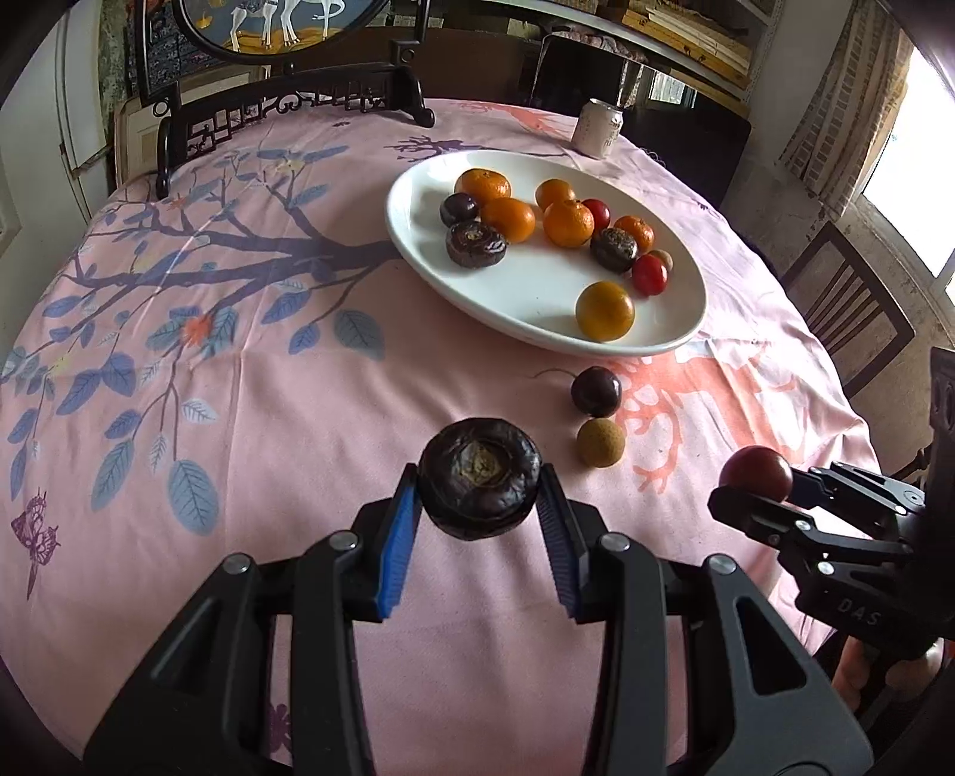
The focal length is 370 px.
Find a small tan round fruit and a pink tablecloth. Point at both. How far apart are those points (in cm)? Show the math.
Small tan round fruit: at (600, 442), depth ≈ 16.8 cm
Pink tablecloth: at (239, 418), depth ≈ 15.6 cm
Offset in the image plane ≈ 17.9 cm
Depth offset = 16.8 − 15.6 = 1.2 cm
Total distance = √(offset in the image plane² + depth offset²) = √(17.9² + 1.2²) = 17.9 cm
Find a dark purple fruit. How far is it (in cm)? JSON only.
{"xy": [594, 391], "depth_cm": 17.8}
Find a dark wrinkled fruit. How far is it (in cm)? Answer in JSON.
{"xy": [478, 479], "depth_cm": 10.7}
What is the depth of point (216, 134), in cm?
31.1
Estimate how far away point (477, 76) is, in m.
0.856
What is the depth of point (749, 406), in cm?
22.6
